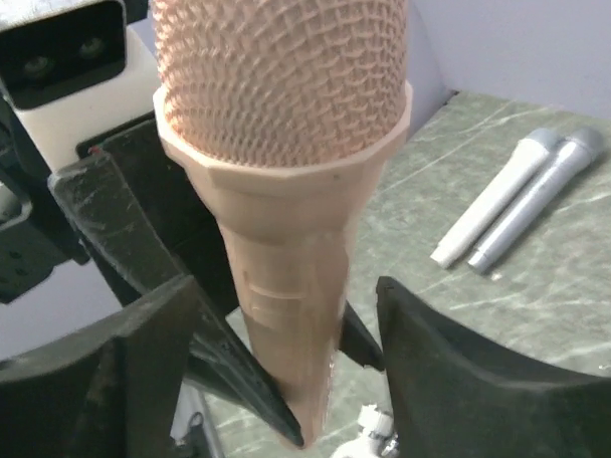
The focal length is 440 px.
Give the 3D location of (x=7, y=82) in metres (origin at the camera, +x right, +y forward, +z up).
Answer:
(-0.094, 0.135, 0.046)

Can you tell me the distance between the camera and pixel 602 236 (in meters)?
0.498

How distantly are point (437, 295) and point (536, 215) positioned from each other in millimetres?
158

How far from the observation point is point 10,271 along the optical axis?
0.253 m

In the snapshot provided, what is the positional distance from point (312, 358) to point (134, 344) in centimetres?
5.8

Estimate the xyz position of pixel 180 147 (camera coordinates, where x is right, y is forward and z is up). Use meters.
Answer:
(-0.023, 0.079, 0.015)

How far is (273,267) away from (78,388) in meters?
0.046

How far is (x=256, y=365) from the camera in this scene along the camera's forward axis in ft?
0.494

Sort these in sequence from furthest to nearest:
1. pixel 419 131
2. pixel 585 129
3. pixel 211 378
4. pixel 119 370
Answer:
pixel 419 131 > pixel 585 129 > pixel 211 378 > pixel 119 370

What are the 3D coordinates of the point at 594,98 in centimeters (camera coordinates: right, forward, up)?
(38.9, 58.5, 17.5)

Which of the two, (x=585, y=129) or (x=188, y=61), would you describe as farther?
(x=585, y=129)

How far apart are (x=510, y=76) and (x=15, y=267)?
0.713 metres

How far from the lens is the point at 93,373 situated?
0.078 metres

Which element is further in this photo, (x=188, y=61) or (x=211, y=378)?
(x=211, y=378)

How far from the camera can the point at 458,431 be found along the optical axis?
0.226 feet

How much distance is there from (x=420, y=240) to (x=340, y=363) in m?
0.213

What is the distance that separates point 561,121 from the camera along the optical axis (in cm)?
63.4

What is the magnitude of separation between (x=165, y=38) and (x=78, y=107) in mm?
97

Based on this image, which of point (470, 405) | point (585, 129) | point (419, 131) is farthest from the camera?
point (419, 131)

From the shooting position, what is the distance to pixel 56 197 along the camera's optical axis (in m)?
0.140

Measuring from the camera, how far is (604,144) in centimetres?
56.9

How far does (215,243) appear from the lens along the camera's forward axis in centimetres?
19.3

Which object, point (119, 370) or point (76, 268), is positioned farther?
point (76, 268)
